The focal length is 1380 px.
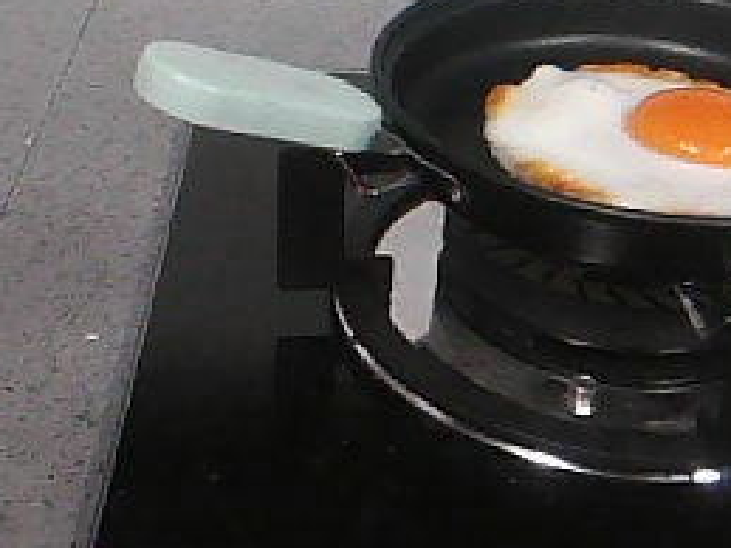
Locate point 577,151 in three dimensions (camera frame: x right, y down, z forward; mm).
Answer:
(61, -35, 396)

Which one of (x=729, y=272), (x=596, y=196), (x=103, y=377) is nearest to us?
(x=729, y=272)

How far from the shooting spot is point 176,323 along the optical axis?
0.438m

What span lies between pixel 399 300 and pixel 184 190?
0.386 feet

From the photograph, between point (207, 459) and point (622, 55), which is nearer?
point (207, 459)

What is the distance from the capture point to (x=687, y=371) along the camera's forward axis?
15.78 inches

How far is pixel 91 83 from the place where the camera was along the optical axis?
0.582m

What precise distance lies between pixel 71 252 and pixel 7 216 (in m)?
0.035

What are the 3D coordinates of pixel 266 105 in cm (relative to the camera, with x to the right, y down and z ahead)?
(-2.3, -4.0, 32.7)

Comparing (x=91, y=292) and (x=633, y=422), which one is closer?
(x=633, y=422)

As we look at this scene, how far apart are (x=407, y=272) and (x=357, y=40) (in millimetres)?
221

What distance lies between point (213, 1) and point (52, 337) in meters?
0.281

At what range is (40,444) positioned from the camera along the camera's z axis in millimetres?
389

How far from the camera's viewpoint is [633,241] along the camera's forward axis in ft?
1.124

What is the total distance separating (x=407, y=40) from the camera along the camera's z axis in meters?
0.431

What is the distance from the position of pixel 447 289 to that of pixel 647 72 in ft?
0.315

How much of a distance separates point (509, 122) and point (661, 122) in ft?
0.146

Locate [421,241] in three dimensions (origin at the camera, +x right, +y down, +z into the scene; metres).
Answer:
(0.019, -0.011, 0.460)

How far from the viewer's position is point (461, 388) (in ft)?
1.306

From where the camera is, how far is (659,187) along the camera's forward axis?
38.2 centimetres

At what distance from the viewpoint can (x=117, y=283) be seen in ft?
1.507

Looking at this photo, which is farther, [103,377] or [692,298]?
[103,377]

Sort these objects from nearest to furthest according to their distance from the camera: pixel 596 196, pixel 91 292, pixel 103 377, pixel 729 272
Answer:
pixel 729 272, pixel 596 196, pixel 103 377, pixel 91 292
